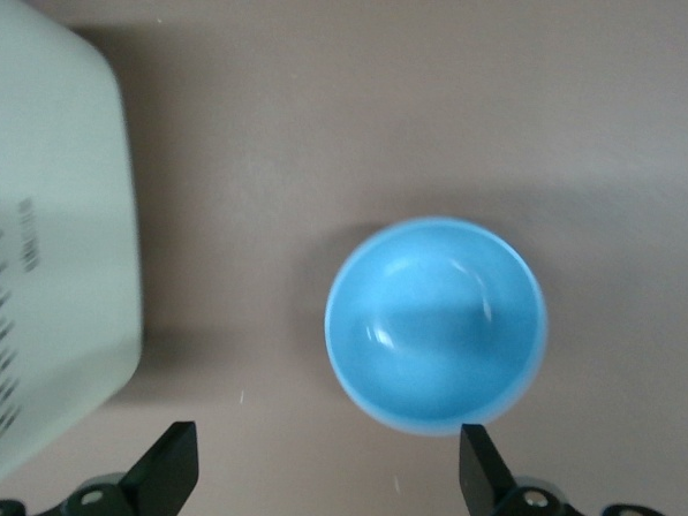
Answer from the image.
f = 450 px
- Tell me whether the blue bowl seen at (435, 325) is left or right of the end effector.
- Right
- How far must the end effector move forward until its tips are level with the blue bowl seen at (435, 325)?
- Approx. 0.149 metres
